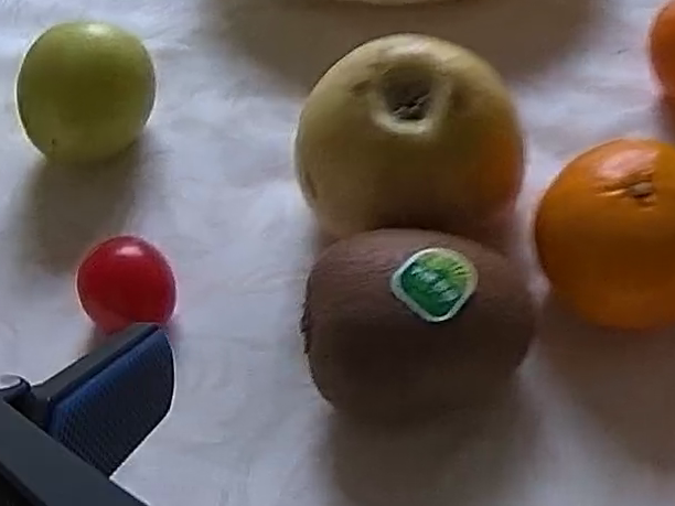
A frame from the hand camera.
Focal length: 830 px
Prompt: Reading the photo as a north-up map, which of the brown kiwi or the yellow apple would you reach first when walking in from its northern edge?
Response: the yellow apple

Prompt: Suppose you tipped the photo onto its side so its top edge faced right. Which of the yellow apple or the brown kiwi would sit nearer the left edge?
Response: the brown kiwi

